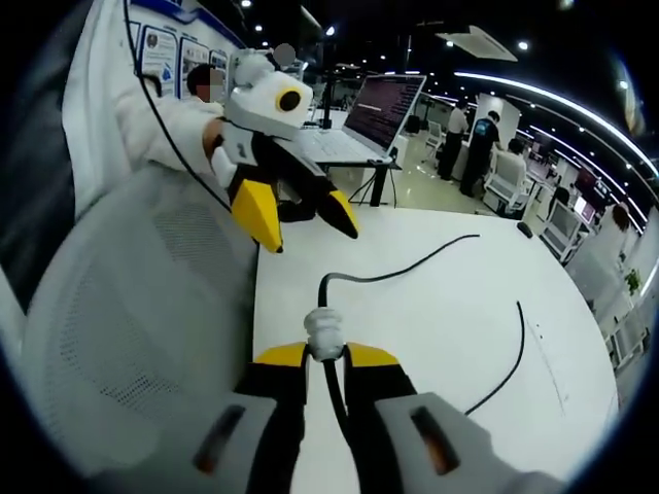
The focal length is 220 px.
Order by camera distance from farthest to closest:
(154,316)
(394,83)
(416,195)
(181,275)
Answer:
(416,195) → (394,83) → (181,275) → (154,316)

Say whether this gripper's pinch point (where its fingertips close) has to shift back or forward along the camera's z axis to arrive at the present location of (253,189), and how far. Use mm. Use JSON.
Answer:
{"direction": "forward", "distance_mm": 20}

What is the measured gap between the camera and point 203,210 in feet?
0.93

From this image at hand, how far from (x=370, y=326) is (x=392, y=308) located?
0.06 metres

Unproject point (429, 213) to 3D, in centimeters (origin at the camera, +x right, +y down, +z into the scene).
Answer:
(31.9, -11.0, 62.9)

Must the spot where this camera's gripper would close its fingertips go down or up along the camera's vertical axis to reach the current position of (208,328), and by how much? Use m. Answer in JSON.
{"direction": "down", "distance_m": 0.042}

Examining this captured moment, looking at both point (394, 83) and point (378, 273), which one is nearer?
point (378, 273)

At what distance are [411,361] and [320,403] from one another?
0.14 metres

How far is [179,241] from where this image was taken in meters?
0.23

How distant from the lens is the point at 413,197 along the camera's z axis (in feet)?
8.11

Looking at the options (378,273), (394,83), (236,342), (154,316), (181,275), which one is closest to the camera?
(154,316)

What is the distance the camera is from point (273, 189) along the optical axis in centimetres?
15.7

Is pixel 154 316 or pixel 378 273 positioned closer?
pixel 154 316

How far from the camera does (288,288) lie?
14.11 inches

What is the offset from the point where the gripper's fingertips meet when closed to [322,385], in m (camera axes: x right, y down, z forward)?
(-0.012, 0.116, 0.115)

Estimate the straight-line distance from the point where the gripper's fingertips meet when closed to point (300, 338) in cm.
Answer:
18.4

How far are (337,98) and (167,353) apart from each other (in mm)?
5643

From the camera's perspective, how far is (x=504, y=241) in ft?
1.91

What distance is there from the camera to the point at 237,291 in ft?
1.05

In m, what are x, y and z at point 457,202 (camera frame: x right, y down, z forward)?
(1.792, -0.641, 2.599)

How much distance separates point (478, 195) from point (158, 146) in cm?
392.9

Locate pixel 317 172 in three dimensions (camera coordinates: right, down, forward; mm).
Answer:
(-10, -68, 186)

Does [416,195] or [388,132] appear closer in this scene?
[388,132]

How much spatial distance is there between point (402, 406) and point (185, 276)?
26.5 centimetres

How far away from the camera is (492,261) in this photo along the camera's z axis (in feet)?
1.58

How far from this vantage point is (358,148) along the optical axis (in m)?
0.55

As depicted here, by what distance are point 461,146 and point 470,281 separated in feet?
12.41
